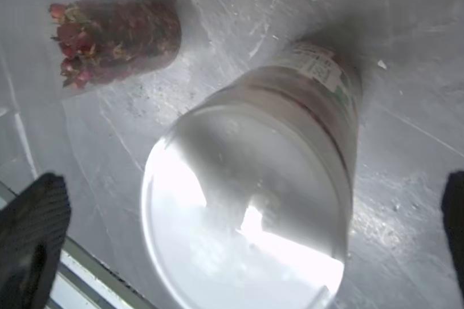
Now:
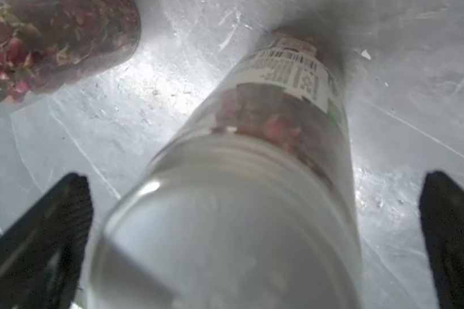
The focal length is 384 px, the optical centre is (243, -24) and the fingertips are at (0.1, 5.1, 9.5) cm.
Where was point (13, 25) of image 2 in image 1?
[81, 22]
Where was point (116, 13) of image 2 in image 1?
[161, 22]
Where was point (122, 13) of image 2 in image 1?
[166, 22]
